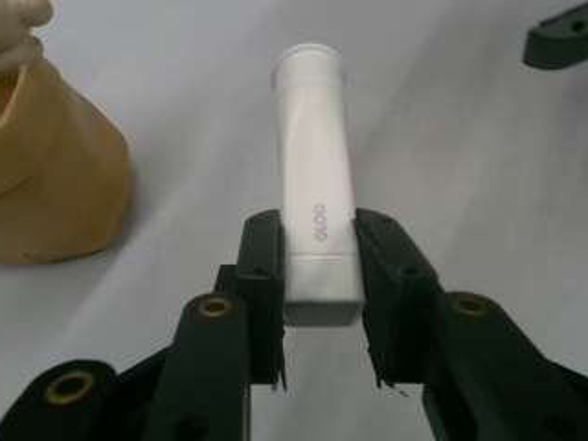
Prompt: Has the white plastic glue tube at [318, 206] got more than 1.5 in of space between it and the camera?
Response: yes

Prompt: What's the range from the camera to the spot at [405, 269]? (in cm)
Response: 7.3

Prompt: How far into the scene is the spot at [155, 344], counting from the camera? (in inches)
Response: 6.3

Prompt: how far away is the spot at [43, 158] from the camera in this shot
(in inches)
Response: 5.0

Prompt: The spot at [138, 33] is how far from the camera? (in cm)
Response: 23.3

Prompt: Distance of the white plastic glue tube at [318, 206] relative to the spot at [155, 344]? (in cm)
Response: 11.1

